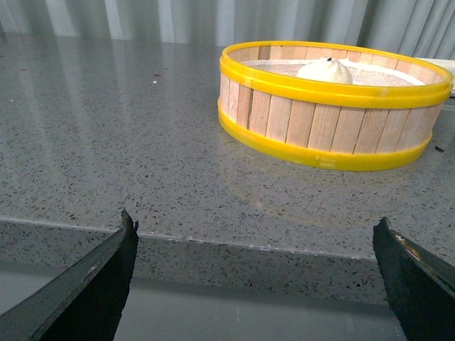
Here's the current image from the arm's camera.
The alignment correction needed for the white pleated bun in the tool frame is 0.086m to the right and 0.021m up.
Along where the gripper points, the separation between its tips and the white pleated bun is 0.207m.
